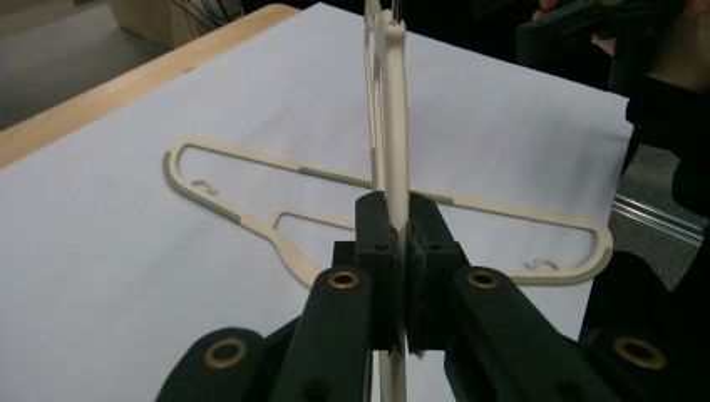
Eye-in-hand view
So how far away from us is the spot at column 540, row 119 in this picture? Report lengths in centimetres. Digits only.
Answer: 42.1
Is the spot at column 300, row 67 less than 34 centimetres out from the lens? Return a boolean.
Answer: False
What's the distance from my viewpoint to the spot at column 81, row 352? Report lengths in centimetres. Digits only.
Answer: 24.0
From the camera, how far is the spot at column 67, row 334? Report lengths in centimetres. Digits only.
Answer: 24.7
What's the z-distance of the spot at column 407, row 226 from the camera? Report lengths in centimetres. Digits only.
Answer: 8.9
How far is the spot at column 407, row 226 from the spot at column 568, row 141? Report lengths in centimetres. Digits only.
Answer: 38.6
